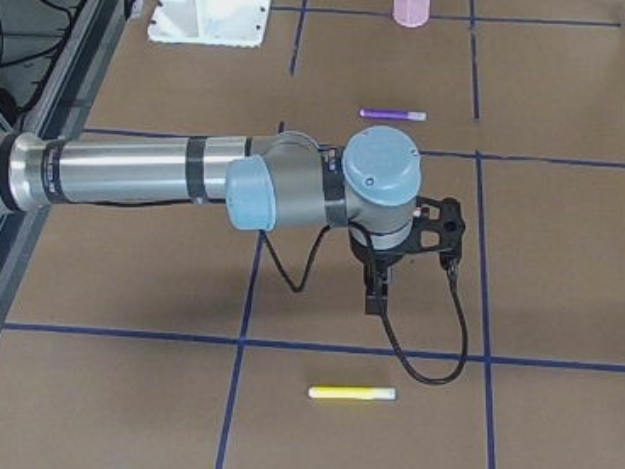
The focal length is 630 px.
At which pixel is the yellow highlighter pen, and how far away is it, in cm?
(365, 393), 97.0 cm
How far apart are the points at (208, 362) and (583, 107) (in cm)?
89.0
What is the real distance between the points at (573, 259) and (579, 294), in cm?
6.9
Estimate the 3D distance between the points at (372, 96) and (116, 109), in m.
0.536
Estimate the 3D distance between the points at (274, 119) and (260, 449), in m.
0.634
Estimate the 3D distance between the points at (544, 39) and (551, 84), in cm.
14.4
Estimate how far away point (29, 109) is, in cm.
224.8
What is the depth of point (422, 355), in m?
1.010
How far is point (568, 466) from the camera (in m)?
0.921
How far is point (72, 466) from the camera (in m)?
0.919
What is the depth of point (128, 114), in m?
1.301
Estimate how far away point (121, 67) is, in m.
1.377
